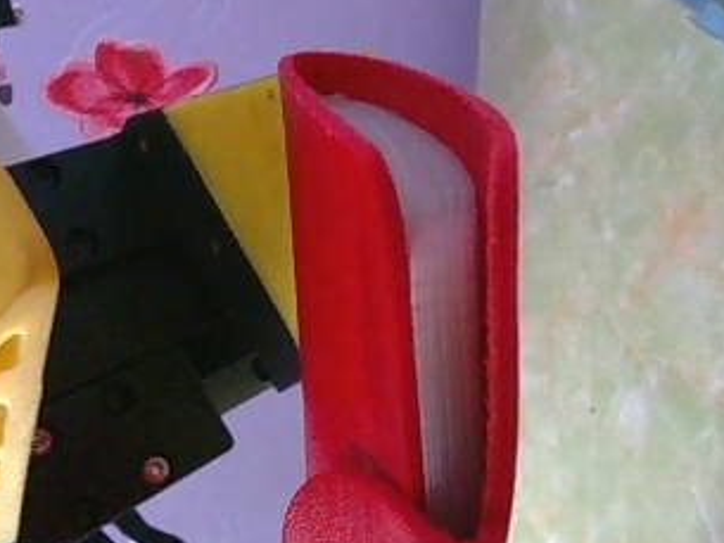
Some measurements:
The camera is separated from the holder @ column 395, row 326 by 0.080 m.
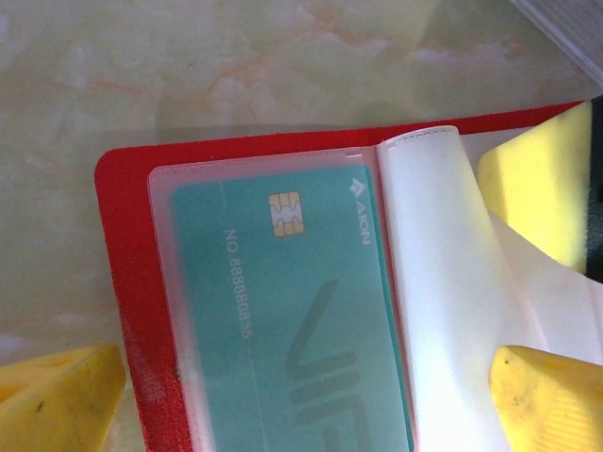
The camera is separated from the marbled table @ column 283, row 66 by 0.110 m.
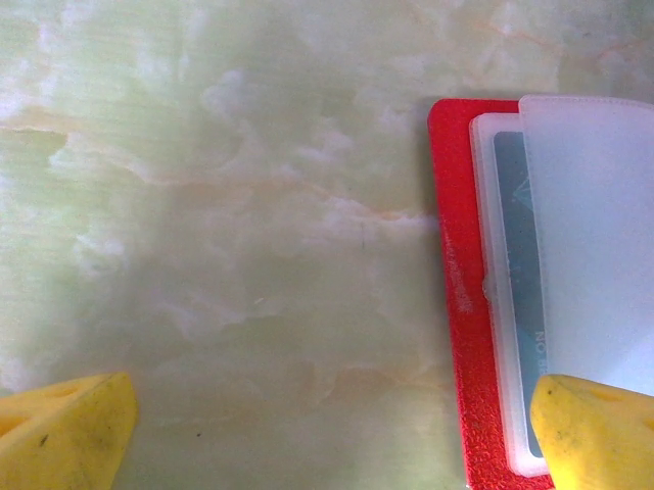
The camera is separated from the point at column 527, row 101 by 0.117 m.
